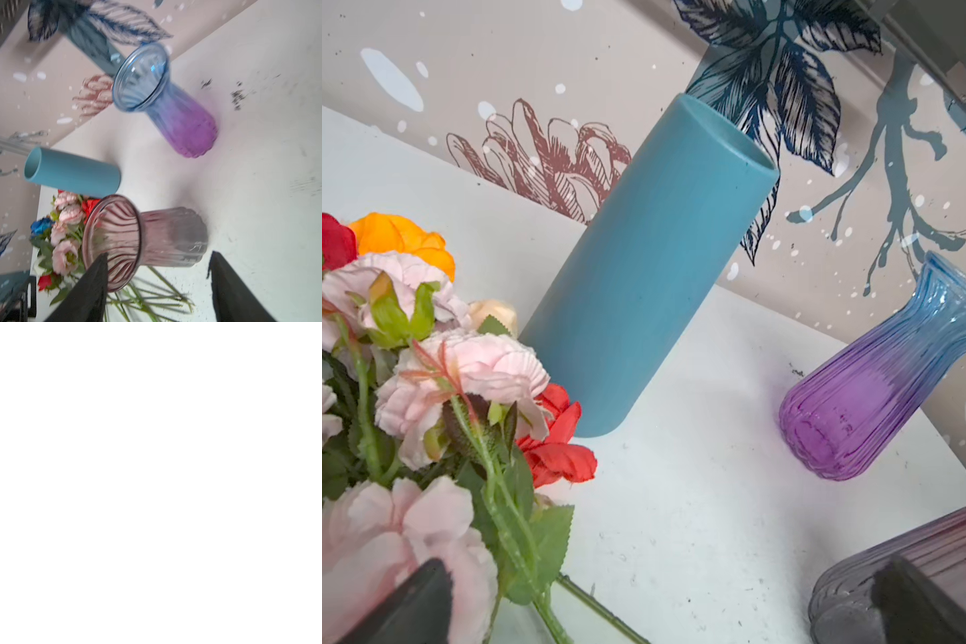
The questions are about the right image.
> Along the gripper's axis, how far is the pink bloom at 356,568 ahead of the jaws?
(A) 2.7 cm
(B) 0.7 cm
(C) 0.3 cm
(D) 1.4 cm
A
> Left or right of the claw is the pink bloom at 356,568?
(A) right
(B) left
B
